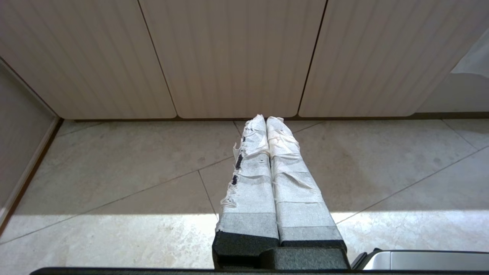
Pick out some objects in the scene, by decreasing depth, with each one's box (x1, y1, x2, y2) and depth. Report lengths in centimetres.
1. beige cabinet: [416, 73, 489, 113], 82.3 cm
2. beige cabinet: [0, 61, 58, 224], 81.6 cm
3. beige cabinet: [299, 0, 489, 117], 69.1 cm
4. beige cabinet: [140, 0, 325, 118], 68.5 cm
5. beige cabinet: [0, 0, 176, 119], 68.0 cm

